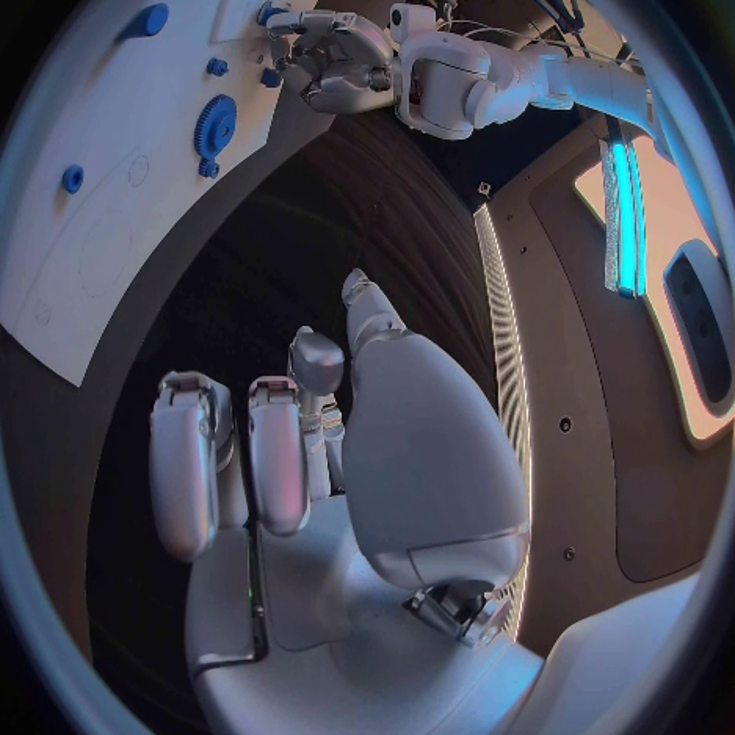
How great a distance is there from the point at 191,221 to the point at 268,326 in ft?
1.298

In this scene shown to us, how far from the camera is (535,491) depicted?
96.2 cm

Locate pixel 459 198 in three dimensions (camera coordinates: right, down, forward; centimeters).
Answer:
(125.4, -183.3, 236.4)

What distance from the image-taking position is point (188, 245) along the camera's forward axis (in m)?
0.229

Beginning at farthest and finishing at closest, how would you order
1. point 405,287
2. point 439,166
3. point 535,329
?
1. point 439,166
2. point 535,329
3. point 405,287

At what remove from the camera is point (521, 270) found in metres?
1.609

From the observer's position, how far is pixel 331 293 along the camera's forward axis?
0.757m

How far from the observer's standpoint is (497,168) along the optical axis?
6.713ft

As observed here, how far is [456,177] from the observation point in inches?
92.94

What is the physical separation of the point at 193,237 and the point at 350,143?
138.8 centimetres

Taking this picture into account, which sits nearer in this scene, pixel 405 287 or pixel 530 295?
pixel 405 287

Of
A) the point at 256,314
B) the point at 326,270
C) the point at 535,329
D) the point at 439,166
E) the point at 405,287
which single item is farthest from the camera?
the point at 439,166

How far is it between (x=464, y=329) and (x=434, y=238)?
0.584 metres

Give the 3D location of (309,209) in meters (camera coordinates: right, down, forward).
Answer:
(-0.242, -0.536, 0.779)

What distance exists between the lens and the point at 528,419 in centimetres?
116.5

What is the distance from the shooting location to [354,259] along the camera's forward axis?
86.5cm

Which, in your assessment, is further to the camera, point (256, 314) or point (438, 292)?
point (438, 292)

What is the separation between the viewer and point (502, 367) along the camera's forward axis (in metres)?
1.439

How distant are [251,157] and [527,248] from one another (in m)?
2.306

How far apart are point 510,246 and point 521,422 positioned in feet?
5.020

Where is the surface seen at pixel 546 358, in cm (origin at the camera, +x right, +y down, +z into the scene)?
(127.4, -5.6, 119.6)

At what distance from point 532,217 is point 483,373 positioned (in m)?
1.636

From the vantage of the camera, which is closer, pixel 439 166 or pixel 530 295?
pixel 530 295
